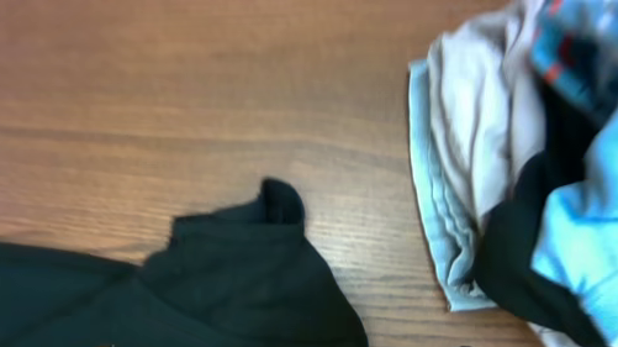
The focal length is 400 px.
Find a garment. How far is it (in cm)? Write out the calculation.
Pixel: (486, 106)
Endpoints: (430, 114), (541, 113)
Span in pixels = sqrt((541 - 430)^2 + (114 - 113)^2) = 111 px
True span ≈ 6.6 cm
Distance from the camera = focal length * true span / span in pixels = 400 * 6.6 / 111 = 23.8 cm
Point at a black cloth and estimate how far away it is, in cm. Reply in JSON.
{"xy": [228, 320], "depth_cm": 30.6}
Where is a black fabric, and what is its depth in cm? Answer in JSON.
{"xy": [532, 296], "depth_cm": 20.8}
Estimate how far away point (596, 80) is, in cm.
19.2
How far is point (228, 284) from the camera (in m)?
0.307
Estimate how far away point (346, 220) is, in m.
0.317
